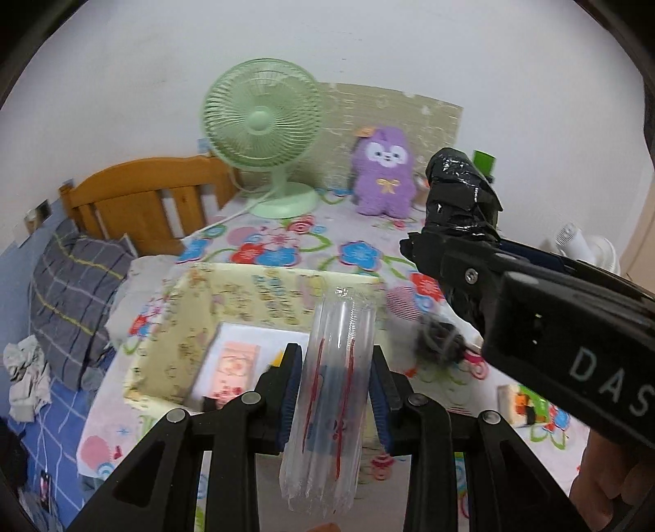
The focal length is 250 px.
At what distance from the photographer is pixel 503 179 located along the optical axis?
1.799 ft

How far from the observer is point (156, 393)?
6.38 inches

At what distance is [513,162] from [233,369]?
2.626 feet

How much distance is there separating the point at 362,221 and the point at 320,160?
22.5 centimetres

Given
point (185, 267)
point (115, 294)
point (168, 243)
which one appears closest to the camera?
point (185, 267)

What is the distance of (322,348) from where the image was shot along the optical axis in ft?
0.366

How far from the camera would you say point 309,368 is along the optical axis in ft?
0.352

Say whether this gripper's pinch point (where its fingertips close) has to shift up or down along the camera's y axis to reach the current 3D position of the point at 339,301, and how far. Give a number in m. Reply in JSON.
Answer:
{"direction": "up", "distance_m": 0.027}

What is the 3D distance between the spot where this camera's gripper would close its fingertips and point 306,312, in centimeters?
13.4

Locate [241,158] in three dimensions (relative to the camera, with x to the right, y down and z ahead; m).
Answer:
(-0.157, -0.226, 0.388)

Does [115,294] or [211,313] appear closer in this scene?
[211,313]

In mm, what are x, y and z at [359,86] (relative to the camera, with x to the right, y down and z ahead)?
(67, -464, 450)

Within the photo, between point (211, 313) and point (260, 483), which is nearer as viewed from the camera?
point (260, 483)

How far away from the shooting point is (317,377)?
0.344 ft

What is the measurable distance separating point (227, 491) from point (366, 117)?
656mm

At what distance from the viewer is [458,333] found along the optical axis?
0.264m

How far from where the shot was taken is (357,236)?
1.525ft

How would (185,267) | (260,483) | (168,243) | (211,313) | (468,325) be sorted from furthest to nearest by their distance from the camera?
(168,243) > (185,267) > (468,325) > (211,313) > (260,483)

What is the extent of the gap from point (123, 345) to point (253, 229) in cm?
32.1

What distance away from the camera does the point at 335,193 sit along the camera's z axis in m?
0.613

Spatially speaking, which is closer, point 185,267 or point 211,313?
point 211,313

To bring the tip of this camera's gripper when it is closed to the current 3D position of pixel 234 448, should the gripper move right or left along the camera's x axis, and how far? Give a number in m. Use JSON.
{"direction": "left", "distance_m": 0.025}

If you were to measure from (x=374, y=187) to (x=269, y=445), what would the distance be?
0.515 m

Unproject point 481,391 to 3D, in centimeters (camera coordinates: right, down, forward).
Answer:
(18.2, 12.6, 24.4)

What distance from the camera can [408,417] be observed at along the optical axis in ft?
0.237

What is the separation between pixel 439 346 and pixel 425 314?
0.180ft

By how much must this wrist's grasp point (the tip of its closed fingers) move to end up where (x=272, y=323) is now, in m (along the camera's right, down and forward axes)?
(-0.065, 0.007, 0.146)
